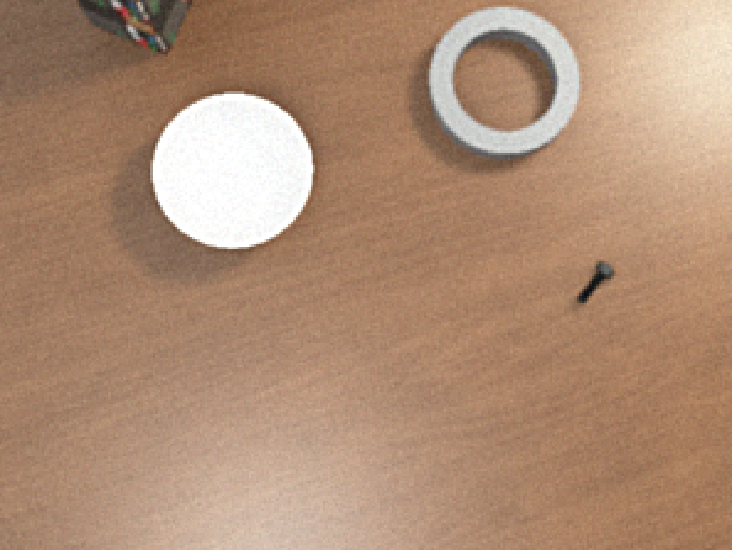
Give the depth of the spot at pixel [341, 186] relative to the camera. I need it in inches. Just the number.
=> 35.4
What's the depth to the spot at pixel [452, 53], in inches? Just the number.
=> 34.9
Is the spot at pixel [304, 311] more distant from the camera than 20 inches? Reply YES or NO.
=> YES
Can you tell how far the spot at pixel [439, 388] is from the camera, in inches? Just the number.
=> 34.7
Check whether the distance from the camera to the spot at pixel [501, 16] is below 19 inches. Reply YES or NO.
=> NO
